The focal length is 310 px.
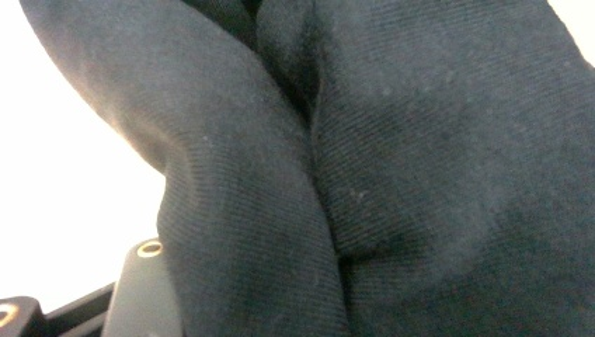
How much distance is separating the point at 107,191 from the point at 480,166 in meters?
0.173

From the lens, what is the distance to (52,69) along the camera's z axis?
17.9cm

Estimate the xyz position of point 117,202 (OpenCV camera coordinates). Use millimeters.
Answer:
(-96, 18, 161)

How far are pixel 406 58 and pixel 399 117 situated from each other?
0.037ft

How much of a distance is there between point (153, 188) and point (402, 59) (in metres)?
0.149

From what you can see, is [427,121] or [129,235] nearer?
[427,121]

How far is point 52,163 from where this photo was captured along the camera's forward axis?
16.3 centimetres

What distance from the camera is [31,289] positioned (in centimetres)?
14.6

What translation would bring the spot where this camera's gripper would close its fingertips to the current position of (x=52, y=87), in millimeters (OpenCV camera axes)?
(-152, -55, 62)

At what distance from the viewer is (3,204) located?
0.155 m

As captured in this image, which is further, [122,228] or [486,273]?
[122,228]

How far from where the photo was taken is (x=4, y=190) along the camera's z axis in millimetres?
157

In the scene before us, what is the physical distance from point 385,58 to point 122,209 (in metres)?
0.156

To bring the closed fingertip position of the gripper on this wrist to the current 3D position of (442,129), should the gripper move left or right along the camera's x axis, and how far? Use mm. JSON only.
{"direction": "right", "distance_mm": 18}

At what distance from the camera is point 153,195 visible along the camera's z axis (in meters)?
0.164

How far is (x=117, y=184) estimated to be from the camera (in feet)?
0.537

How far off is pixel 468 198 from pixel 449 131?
0.013m

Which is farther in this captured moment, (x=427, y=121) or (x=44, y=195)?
(x=44, y=195)

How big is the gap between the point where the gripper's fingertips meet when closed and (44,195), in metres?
0.150

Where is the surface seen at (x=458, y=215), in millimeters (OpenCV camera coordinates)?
(30, 9, 57)

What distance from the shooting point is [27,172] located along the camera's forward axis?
16.1 centimetres

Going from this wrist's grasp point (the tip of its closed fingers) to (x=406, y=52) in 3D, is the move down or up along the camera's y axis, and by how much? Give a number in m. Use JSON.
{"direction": "up", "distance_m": 0.029}

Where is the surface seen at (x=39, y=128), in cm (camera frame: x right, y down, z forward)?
(-14.3, -2.2, 16.8)

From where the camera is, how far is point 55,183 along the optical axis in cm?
16.1
